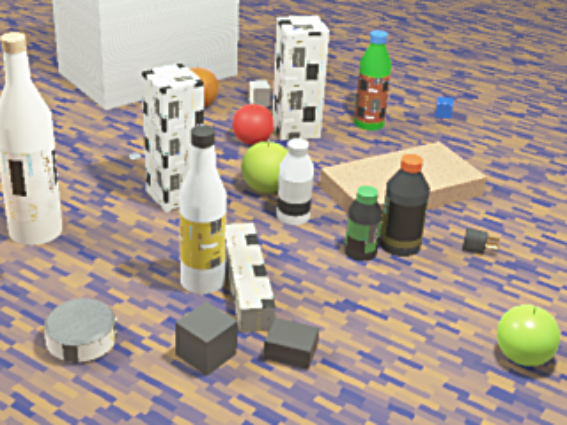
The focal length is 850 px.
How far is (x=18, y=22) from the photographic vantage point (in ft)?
6.320

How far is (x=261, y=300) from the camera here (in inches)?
42.47

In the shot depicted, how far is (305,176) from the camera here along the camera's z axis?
4.101ft

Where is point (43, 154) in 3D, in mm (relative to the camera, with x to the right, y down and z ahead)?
(-326, -78, 1152)

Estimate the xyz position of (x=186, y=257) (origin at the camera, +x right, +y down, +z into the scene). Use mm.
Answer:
(-126, 59, 1120)

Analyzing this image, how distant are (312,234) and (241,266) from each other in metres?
0.175

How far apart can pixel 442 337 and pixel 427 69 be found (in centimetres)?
85.3

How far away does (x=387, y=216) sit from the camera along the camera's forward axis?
121.9 centimetres

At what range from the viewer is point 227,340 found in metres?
1.024

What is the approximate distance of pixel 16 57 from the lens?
3.559ft

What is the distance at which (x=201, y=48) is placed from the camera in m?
1.651

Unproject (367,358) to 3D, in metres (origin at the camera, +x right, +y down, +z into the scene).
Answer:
(0.103, 0.178, 1.058)

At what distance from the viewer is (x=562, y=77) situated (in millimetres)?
1809

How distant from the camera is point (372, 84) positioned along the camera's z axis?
151.0 centimetres

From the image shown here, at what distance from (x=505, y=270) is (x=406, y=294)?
0.535 ft
